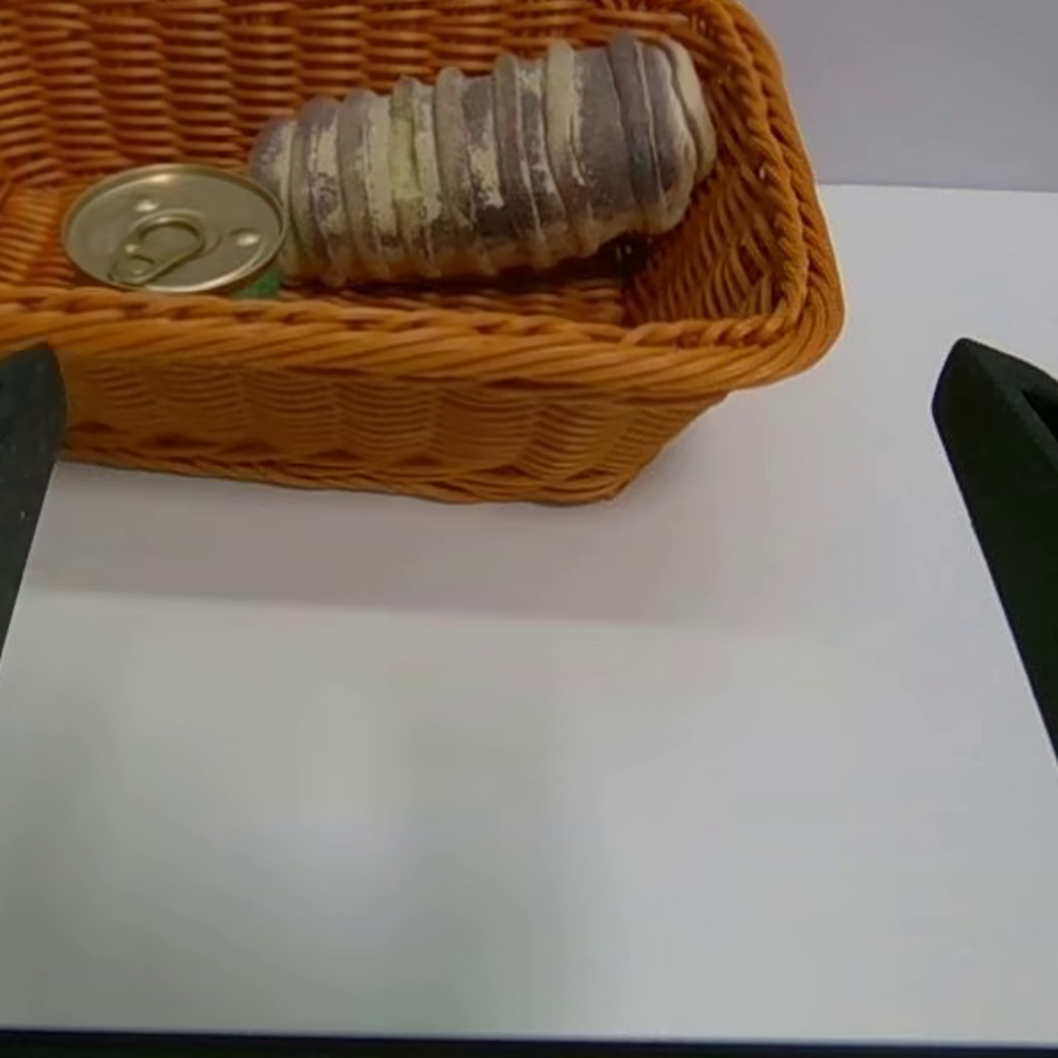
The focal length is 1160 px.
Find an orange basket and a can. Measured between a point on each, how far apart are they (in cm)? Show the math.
Orange basket: pixel (13, 69), depth ≈ 41.1 cm
Can: pixel (179, 223), depth ≈ 35.6 cm
Difference across the image ≈ 9.6 cm
Depth difference = 41.1 - 35.6 = 5.5 cm
Total distance = √(difference across the image² + depth difference²) = √(9.6² + 5.5²) = 11.1 cm
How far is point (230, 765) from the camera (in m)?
0.29
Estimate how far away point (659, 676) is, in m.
0.31
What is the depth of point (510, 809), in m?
0.28
